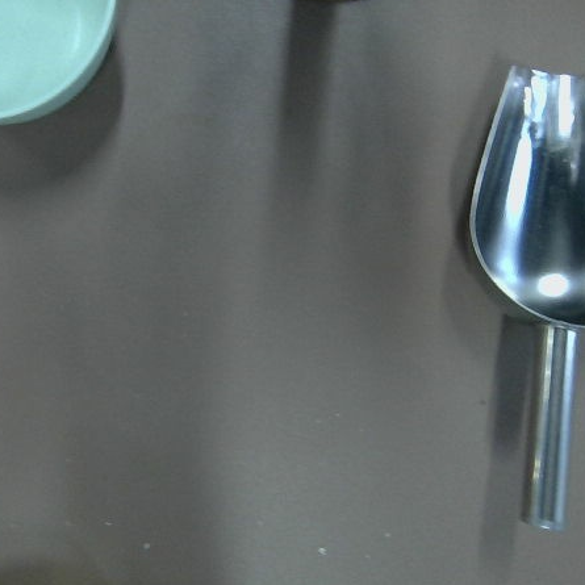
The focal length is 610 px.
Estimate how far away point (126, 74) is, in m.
0.351
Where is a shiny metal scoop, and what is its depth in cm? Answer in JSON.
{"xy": [552, 195], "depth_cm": 31.8}
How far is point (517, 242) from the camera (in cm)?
31.5
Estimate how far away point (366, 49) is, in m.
0.345
